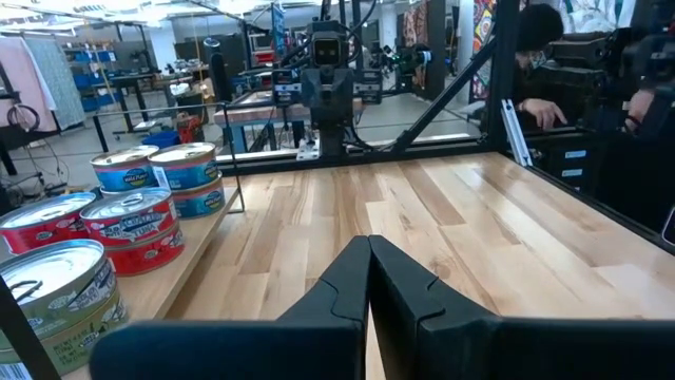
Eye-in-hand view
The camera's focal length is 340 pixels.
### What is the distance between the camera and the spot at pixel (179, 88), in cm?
Somewhere near 453.5 cm.

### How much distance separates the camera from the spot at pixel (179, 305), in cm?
Depth: 36.4 cm.

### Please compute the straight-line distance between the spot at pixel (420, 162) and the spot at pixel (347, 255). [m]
approx 0.677 m

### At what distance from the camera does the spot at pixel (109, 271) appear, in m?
It's about 0.264 m away.

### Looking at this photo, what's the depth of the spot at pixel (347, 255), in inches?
Estimated at 3.5 in.

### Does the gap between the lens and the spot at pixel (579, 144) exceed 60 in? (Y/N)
N

